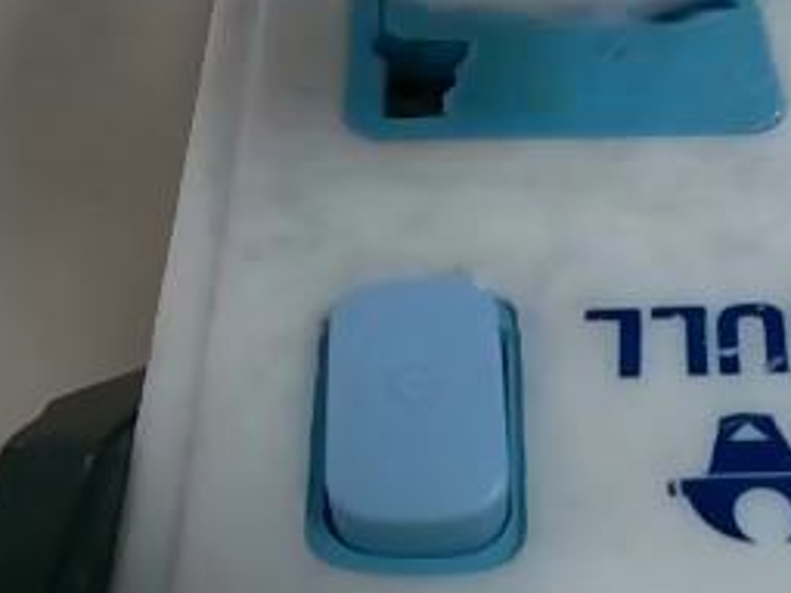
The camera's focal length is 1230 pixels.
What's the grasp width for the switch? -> 1.1 cm.
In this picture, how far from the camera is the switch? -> 7.5 cm.
